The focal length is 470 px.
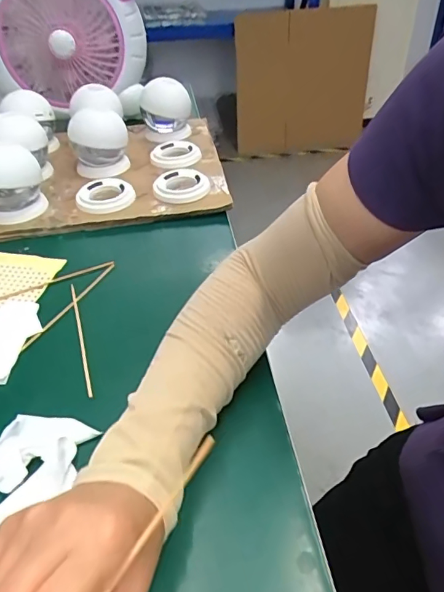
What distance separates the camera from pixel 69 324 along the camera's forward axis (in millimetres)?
449

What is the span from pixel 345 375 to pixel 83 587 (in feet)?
4.525

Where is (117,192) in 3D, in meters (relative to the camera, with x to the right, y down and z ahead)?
(-0.134, -0.132, 0.602)

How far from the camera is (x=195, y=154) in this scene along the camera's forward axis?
68.5 centimetres

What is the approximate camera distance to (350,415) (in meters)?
1.475

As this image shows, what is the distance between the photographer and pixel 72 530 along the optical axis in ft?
0.644

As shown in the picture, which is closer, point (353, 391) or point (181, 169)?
point (181, 169)

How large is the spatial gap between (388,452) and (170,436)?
342 millimetres

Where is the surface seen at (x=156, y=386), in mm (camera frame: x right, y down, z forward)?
(-43, 59, 307)

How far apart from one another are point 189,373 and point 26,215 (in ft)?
1.219

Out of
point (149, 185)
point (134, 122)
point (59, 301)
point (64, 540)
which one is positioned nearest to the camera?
point (64, 540)

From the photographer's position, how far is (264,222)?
9.654ft

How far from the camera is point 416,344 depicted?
1.534 meters

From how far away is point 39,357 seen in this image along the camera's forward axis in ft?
1.356

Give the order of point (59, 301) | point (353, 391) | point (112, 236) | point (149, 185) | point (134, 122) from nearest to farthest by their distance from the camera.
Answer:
1. point (59, 301)
2. point (112, 236)
3. point (149, 185)
4. point (134, 122)
5. point (353, 391)

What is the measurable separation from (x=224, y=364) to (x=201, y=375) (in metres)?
0.023

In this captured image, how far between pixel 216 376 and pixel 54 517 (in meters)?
0.140

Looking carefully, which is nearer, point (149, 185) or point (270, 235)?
point (270, 235)

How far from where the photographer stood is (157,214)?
57.9 cm

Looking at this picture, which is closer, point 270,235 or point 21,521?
point 21,521

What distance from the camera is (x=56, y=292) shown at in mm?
478

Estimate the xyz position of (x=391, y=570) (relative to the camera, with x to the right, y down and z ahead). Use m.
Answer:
(0.161, 0.261, 0.448)

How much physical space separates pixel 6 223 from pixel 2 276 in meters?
0.099
